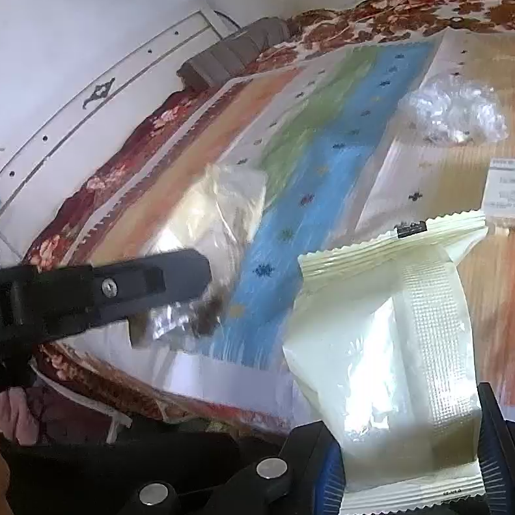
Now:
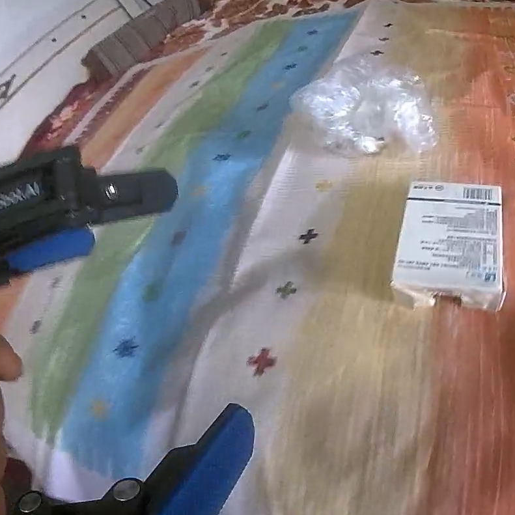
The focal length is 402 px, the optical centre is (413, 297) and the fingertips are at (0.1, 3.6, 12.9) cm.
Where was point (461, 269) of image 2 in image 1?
out of view
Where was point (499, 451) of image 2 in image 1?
out of view
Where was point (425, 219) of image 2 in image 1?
[501, 180]
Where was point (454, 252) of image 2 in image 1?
out of view
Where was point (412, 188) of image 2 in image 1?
[491, 162]
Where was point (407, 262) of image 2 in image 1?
[490, 203]
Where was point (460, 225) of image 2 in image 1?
out of view
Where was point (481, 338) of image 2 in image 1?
out of view
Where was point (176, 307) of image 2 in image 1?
[308, 243]
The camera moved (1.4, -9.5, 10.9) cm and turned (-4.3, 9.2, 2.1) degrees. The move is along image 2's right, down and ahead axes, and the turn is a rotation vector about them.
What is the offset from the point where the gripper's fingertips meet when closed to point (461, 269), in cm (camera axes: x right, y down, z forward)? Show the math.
Same point in image 1: out of view, so can't triangulate
Depth ≈ 25.4 cm
Right of the camera = (x − centre x) × depth / focal length = (461 − 413) × 25.4 / 402 = 3.0 cm
Down from the camera = (y − centre y) × depth / focal length = (269 − 297) × 25.4 / 402 = -1.8 cm
Offset = (right, down, depth) − fingertips = (3.0, -1.8, 25.4) − (0.1, 3.6, 12.9) = (2.9, -5.4, 12.5) cm
Between the fingers? no
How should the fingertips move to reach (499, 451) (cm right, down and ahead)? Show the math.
Same point in image 1: out of view, so can't triangulate
Depth ≈ 20.8 cm
Right of the camera ≈ 4.8 cm
Down from the camera ≈ 8.6 cm
Offset = (right, down, depth) − fingertips = (4.8, 8.6, 20.8) − (0.1, 3.6, 12.9) = (4.7, 5.0, 7.9) cm
Between the fingers? no
